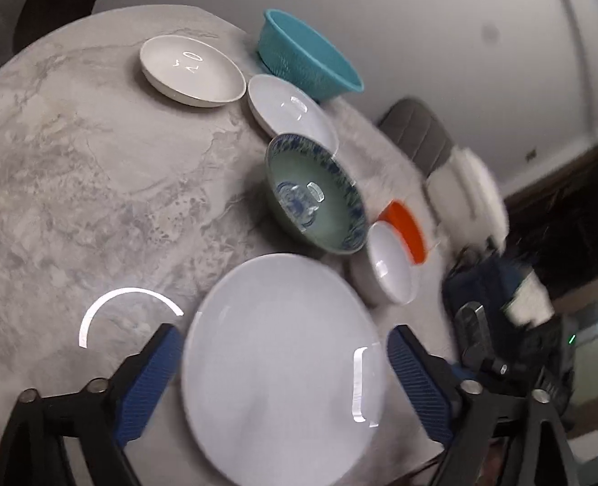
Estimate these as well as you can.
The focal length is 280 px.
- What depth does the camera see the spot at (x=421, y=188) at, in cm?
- The spot at (x=421, y=188) is at a depth of 80.3 cm.
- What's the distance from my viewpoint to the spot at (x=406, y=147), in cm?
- The camera sees the spot at (x=406, y=147) at a depth of 112.9 cm.
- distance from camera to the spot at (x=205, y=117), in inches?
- The camera is separated from the spot at (x=205, y=117) by 11.3 in.
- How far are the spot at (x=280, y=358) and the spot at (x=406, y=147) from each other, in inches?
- Taking depth into account, the spot at (x=280, y=358) and the spot at (x=406, y=147) are 45.4 in apart.
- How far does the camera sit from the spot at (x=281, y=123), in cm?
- Seen from the camera, the spot at (x=281, y=123) lies at a depth of 38.5 cm.
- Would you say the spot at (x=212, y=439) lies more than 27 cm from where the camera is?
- no
